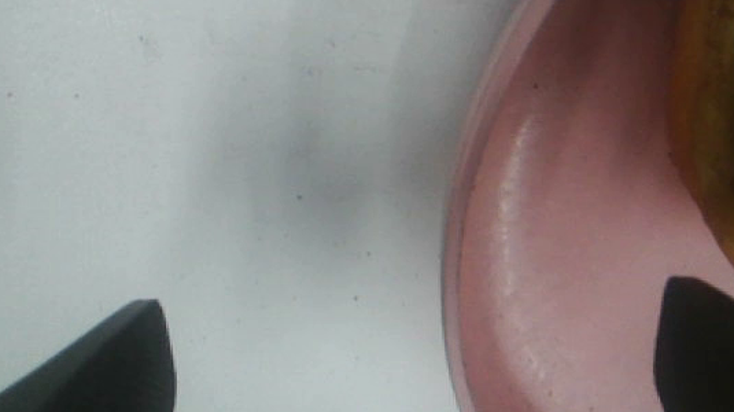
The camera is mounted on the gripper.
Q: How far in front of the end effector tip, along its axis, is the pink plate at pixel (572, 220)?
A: 4.3 centimetres.
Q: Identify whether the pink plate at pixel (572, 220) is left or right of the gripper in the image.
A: Right.
